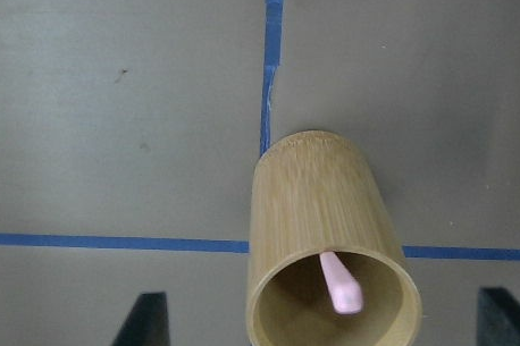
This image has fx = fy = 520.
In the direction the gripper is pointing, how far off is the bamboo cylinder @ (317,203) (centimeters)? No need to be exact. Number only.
10
